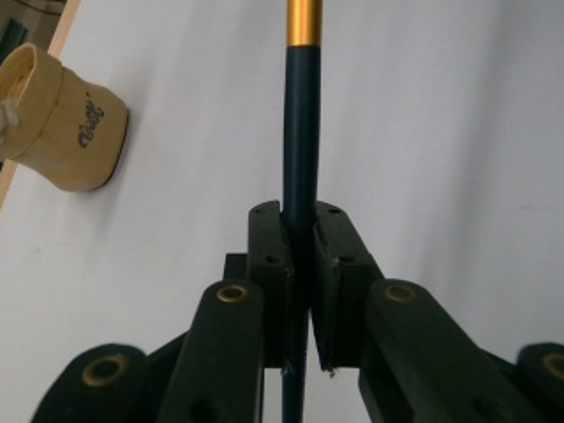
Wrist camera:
Q: Is the surface at column 302, row 235 nearer the camera than the surface at column 554, row 201 is?
[A] No [B] Yes
A: B
Q: Distance from camera to the surface at column 245, row 99: does it exceed 500 mm?
[A] Yes [B] No
A: B
Q: What is the distance between the camera and the surface at column 363, row 178?
[A] 179 mm [B] 25 mm [C] 93 mm [D] 48 mm
A: A
